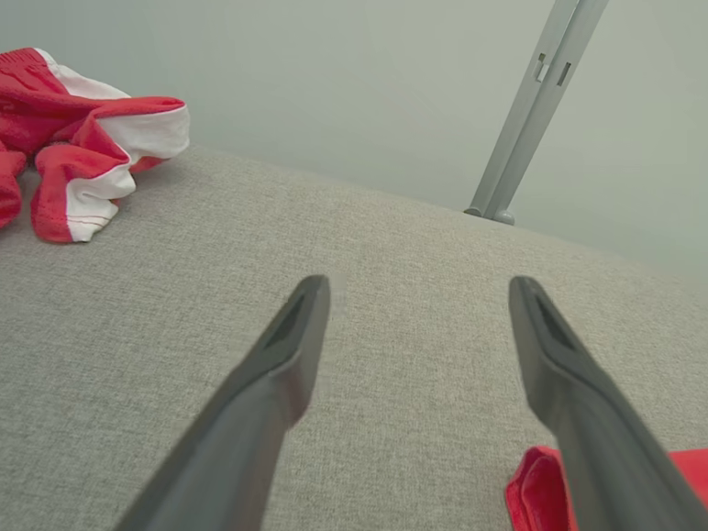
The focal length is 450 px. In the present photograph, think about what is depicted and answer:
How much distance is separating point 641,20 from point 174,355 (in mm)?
714

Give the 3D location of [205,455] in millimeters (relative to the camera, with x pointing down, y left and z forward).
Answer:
(28, 21, 67)

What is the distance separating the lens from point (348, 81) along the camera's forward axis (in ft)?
2.057

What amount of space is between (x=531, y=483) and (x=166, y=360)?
17.3 cm

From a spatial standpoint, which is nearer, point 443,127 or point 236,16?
point 236,16

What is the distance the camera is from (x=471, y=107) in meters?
0.642

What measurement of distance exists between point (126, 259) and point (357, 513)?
179mm

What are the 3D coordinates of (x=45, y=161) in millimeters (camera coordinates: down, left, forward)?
(-56, 165, 257)

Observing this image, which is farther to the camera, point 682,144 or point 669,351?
point 682,144

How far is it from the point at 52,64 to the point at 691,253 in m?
0.953

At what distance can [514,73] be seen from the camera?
2.027 ft

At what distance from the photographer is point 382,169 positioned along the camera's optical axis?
69.3 cm

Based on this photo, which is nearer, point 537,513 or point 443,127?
point 537,513

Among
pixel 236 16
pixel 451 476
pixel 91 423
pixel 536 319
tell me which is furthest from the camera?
pixel 236 16

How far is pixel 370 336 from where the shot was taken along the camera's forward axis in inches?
10.23

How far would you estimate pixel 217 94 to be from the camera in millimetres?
640

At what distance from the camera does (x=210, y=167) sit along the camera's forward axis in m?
0.377

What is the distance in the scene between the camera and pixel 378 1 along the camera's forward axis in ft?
1.887

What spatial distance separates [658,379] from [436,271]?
0.548ft

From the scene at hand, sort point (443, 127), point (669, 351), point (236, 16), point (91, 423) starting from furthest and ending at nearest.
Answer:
point (443, 127), point (236, 16), point (669, 351), point (91, 423)

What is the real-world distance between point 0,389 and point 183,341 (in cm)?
7.0

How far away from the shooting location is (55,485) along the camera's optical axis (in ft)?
0.540

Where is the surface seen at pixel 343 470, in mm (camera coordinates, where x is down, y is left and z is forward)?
(89, 4, 196)
